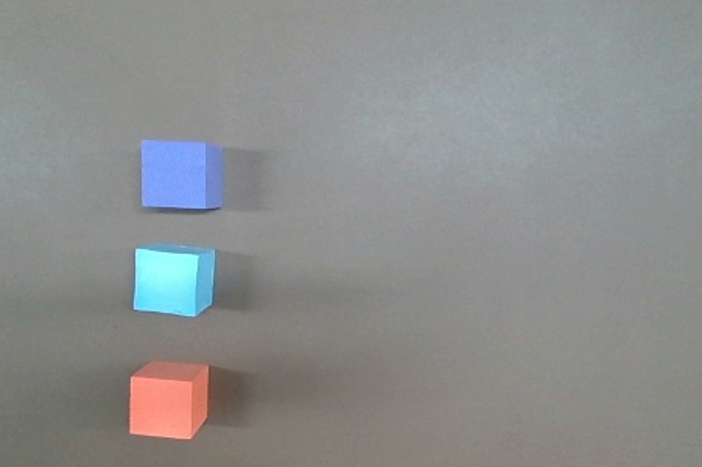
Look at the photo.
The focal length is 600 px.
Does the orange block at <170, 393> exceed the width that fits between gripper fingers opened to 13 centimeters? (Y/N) N
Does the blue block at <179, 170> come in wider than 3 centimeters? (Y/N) Y
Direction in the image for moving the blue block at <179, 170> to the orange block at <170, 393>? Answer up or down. down
